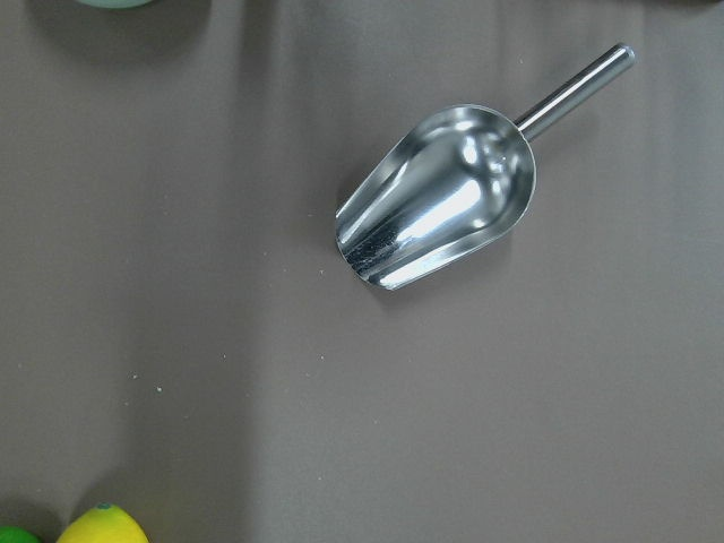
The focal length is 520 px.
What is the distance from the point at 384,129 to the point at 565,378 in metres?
0.23

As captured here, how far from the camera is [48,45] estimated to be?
0.38 meters

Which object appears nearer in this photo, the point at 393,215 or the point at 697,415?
the point at 393,215

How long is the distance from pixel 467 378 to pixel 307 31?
0.950ft

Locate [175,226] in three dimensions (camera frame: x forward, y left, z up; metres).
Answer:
(0.382, 0.137, 0.031)

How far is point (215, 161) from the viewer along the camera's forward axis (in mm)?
387

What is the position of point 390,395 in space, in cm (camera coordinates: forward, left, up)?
(38.7, -2.0, -9.3)

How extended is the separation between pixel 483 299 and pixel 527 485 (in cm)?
14.3

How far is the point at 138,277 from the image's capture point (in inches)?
14.90

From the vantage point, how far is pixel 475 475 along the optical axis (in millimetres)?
388

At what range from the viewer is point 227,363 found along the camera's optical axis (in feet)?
1.25

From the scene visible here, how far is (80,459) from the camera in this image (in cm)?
36.9

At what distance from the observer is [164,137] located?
385 mm

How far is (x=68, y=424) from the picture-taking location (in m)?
0.37

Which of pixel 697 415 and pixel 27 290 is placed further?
pixel 697 415

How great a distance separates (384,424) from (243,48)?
0.30 meters

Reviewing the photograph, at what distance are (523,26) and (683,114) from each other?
0.480 ft

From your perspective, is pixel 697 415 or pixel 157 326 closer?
pixel 157 326

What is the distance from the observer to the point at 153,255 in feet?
1.25

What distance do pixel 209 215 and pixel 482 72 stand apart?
235mm

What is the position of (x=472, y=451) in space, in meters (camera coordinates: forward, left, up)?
(0.389, -0.081, -0.135)
